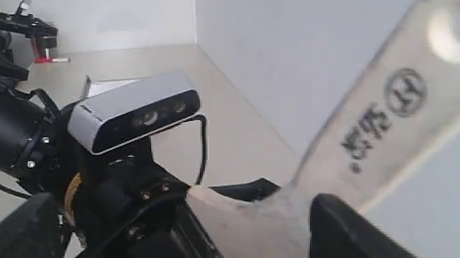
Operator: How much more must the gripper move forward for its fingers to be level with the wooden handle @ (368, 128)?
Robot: 1.6cm
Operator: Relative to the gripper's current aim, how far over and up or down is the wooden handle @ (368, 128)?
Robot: 4.9cm to the right and 1.8cm up
